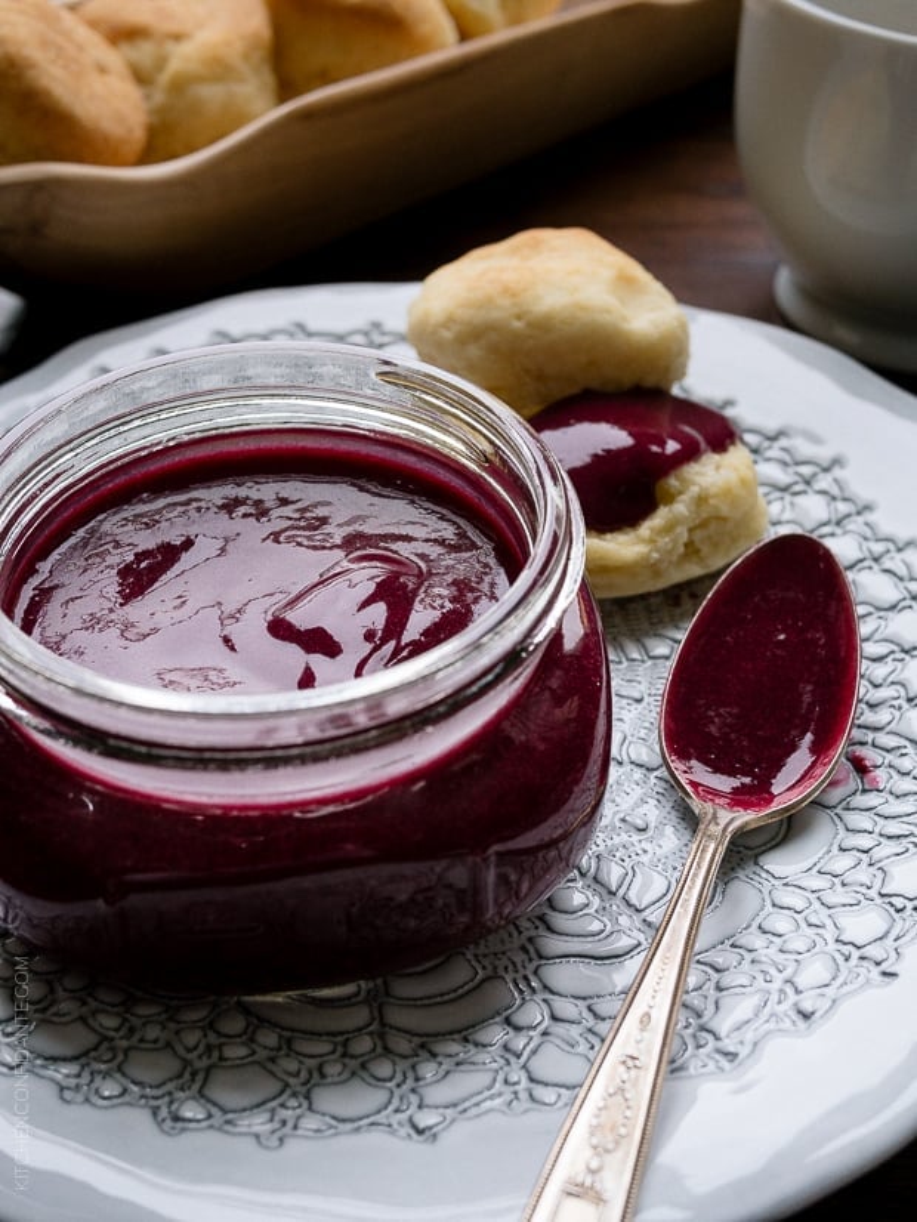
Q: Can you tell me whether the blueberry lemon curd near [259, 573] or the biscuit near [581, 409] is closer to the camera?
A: It's the blueberry lemon curd.
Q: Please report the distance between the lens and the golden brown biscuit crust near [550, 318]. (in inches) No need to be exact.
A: Roughly 15 in from the viewpoint.
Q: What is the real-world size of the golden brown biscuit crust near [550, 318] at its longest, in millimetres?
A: About 48 mm, I think.
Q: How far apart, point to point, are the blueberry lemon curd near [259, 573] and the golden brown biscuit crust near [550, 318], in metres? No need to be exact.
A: About 0.09 m apart.
